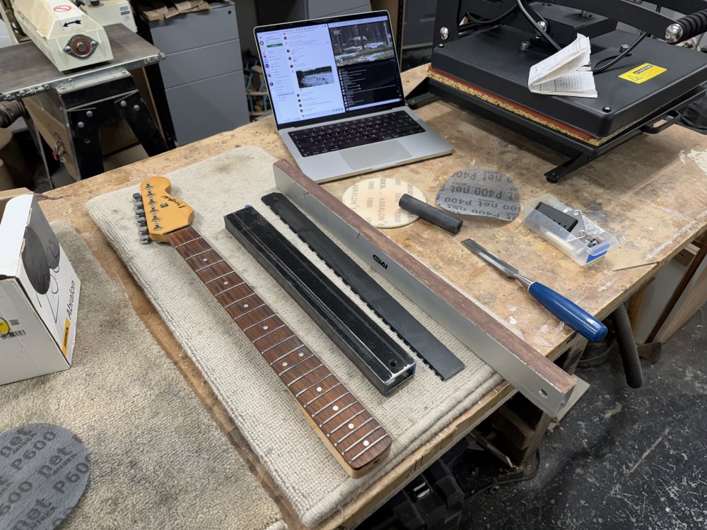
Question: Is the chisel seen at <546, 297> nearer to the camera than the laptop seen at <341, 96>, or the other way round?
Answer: chisel

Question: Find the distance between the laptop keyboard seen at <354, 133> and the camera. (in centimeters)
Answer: 115.0

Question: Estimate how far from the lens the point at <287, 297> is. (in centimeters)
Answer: 84.8

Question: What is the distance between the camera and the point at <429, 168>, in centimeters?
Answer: 110.7

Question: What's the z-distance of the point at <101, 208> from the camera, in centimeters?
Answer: 98.3

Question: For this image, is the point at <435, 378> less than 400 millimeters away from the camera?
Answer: No.

